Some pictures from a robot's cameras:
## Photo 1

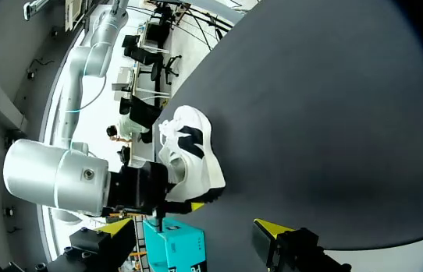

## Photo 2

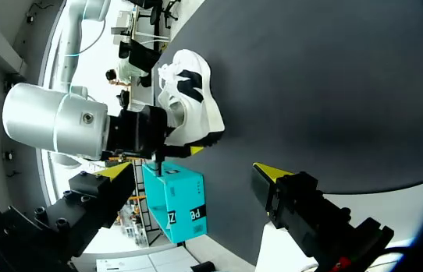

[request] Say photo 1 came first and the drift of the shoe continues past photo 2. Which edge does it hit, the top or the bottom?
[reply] the top
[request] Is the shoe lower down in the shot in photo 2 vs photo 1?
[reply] no
